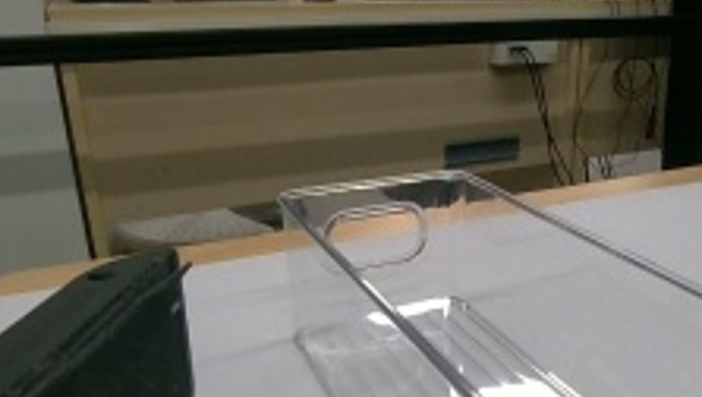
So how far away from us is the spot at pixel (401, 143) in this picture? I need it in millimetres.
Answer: 1627 mm.
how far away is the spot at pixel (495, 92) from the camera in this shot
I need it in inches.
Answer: 65.1 in.
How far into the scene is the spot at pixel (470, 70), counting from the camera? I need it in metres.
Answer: 1.615 m.
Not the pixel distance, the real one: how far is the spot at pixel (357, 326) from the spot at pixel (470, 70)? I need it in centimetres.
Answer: 141.7 cm.
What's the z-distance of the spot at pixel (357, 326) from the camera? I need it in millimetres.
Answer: 271 mm.
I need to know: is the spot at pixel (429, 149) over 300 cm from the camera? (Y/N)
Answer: N.
